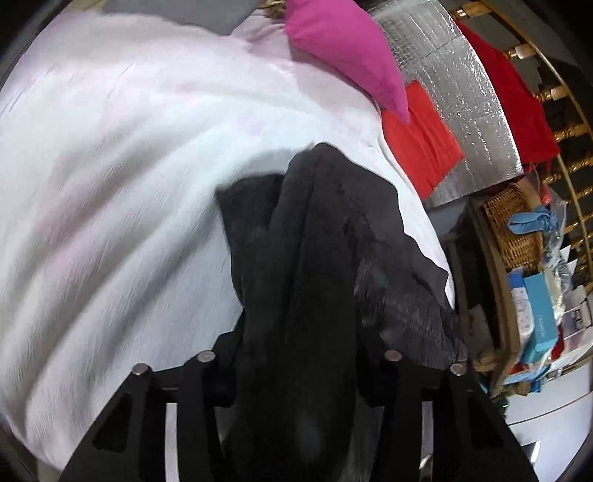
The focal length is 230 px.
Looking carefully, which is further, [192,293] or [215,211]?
[215,211]

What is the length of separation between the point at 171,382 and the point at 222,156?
15.9cm

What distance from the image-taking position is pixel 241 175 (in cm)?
17.1

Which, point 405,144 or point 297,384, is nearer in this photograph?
point 297,384

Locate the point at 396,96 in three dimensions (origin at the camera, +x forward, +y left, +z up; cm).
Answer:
(38.5, -22.5, 35.4)

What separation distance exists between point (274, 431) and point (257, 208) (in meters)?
0.132

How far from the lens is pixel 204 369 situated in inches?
2.66

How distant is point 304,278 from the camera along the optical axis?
0.346 ft

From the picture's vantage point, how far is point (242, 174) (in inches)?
6.80

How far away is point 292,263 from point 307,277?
0.038 ft

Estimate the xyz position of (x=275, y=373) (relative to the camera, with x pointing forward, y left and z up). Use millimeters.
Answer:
(77, 8, -45)

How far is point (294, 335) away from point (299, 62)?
499 mm

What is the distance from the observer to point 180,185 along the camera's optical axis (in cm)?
13.2

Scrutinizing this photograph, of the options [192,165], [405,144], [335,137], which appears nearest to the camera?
[192,165]

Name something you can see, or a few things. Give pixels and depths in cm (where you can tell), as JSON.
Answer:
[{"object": "white blanket-covered bed", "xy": [111, 185], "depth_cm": 9.9}, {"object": "red cloth", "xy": [423, 136], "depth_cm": 71.3}, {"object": "wicker basket", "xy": [517, 250]}, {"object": "pink pillow", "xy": [344, 51]}, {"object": "silver quilted mat", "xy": [463, 92]}, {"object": "black knit garment", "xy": [318, 252], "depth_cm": 11.5}]

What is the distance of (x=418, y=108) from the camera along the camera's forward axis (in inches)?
26.47

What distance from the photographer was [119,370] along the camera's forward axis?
79mm

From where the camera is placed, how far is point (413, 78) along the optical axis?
635mm
